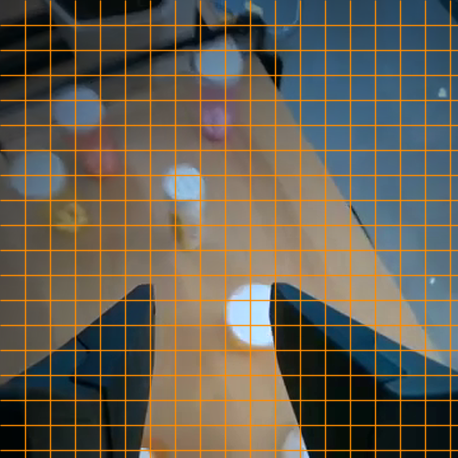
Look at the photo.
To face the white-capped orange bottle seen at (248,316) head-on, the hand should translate 19 millimeters right and 42 millimeters down.
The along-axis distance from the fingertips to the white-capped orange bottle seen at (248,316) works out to 58 millimeters.
